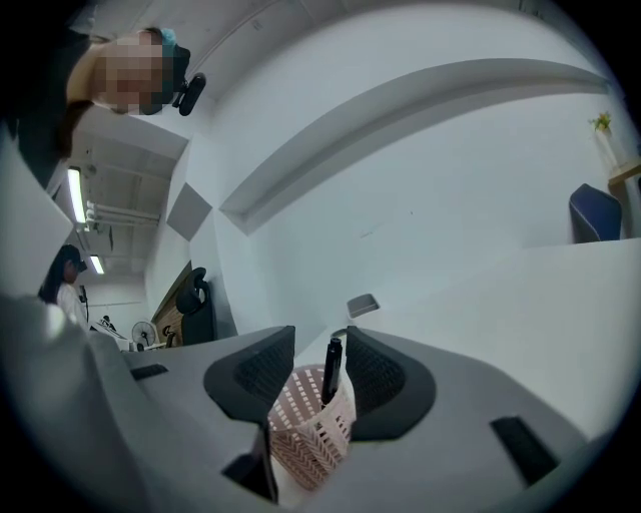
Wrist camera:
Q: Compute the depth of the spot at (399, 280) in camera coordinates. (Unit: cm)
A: Around 49.9 cm.
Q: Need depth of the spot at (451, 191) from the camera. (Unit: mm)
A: I'd estimate 425 mm.
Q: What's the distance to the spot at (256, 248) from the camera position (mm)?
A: About 805 mm.
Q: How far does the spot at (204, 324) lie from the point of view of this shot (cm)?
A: The depth is 46.7 cm.
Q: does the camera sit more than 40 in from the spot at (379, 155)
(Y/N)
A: N
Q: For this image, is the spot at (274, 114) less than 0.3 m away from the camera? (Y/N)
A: N
